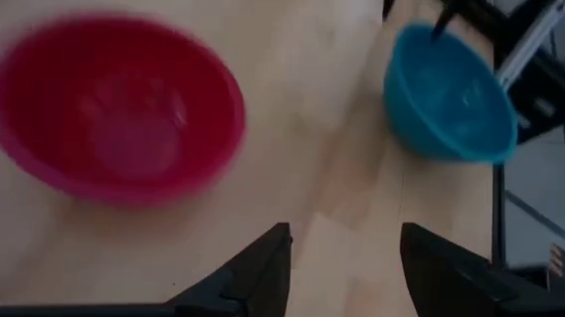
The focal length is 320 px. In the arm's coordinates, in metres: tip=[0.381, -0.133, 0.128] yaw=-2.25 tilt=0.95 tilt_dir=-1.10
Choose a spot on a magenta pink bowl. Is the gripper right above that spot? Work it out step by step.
Magenta pink bowl: pixel (118, 108)
Going straight down, the gripper lands at: (239, 292)
Offset right in the image: about -0.096 m
Offset up in the image: about 0.103 m
Image right, in the arm's axes = (cos(yaw), sin(yaw)) = (cos(-2.25), sin(-2.25)) = (-0.628, -0.778)
Image up, in the arm's axes = (-sin(yaw), cos(yaw)) = (0.778, -0.628)
Move = offset right * image right + offset up * image up = -0.096 * (-0.628, -0.778) + 0.103 * (0.778, -0.628) = (0.140, 0.010) m
Goal = tip + move = (0.381, -0.133) + (0.140, 0.010) = (0.521, -0.123) m
Length of the move = sqrt(0.140^2 + 0.010^2) = 0.140 m
Lined up (within 0.02 m)? 0.140 >= 0.02, so no
